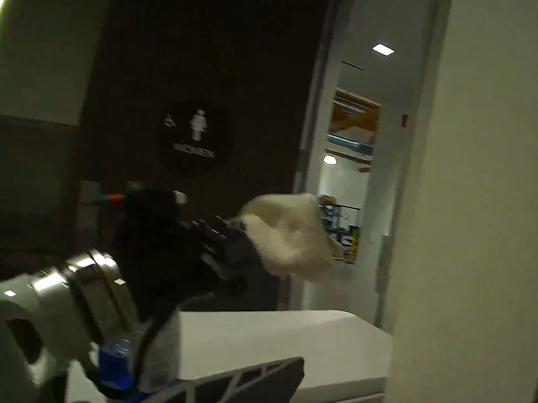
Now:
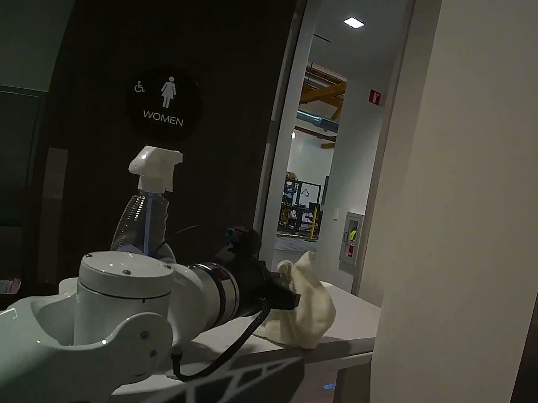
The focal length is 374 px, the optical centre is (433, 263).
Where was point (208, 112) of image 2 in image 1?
[238, 143]
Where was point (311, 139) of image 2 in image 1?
[349, 164]
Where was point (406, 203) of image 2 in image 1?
[415, 236]
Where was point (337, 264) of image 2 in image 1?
[373, 290]
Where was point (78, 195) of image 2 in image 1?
[111, 226]
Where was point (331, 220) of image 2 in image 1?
[367, 243]
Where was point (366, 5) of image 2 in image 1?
[392, 32]
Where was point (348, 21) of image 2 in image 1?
[377, 48]
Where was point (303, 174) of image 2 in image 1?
[343, 197]
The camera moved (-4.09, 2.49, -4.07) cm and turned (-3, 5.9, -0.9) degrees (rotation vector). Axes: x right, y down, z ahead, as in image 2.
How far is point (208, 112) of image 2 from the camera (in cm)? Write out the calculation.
In image 1: (238, 143)
Lens distortion: too large to triangulate
Depth by eye ≈ 146.3 cm
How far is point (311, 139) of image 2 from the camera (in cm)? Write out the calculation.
In image 1: (349, 164)
Lens distortion: small
With the camera's turn undone = (349, 164) rotated by (3, -5.9, 0.9) degrees = (308, 138)
Shift in x = 308 − 311 = -3 px, too small to triangulate
Depth by eye ≈ 478.5 cm
